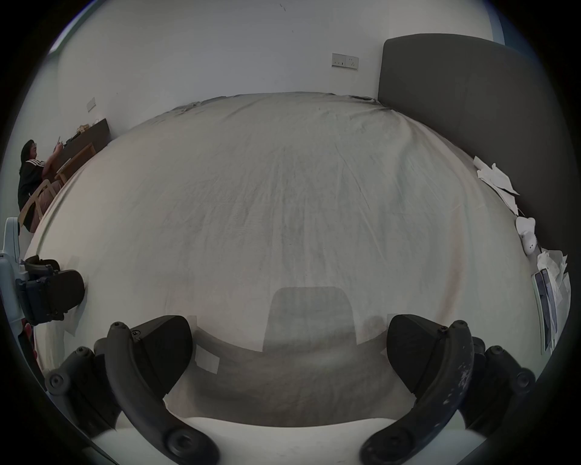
The depth of point <246, 377> is 0.06 metres.
Comparing point <310, 113> with point <334, 334>, the object at greater depth is point <310, 113>.
Comparing point <235, 166> with point <231, 377>, the object at greater depth is point <235, 166>.
A straight line from point <231, 377> to point <235, 166> would be 0.20 metres long.
Point <210, 222> is at a depth of 0.13 metres.
